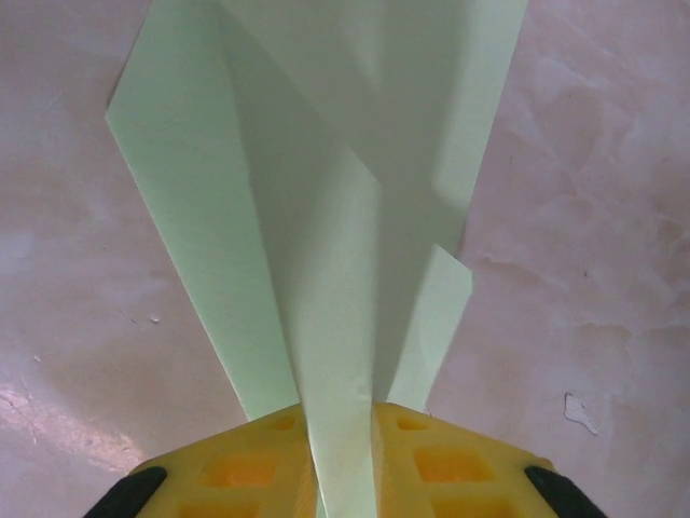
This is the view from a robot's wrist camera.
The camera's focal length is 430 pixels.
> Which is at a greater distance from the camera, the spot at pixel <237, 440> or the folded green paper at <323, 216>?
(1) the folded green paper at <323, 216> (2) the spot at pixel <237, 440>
1
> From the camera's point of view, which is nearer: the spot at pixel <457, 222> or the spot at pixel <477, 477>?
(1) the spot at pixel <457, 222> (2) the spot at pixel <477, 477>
2
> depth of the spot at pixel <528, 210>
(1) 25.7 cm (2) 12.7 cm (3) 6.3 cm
2
